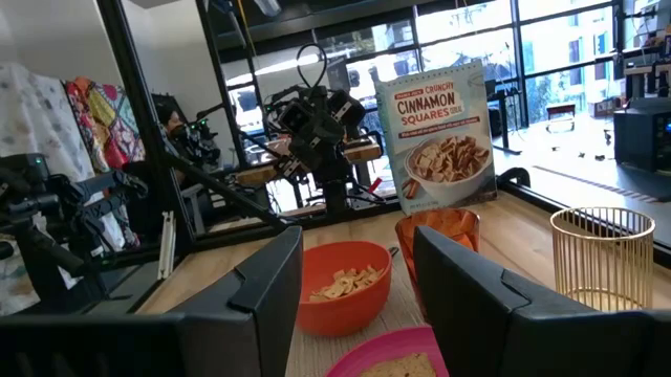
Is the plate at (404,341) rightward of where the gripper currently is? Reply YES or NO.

YES

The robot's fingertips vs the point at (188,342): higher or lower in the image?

higher

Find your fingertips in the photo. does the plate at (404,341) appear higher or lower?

lower

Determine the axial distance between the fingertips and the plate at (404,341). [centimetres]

16.7 cm

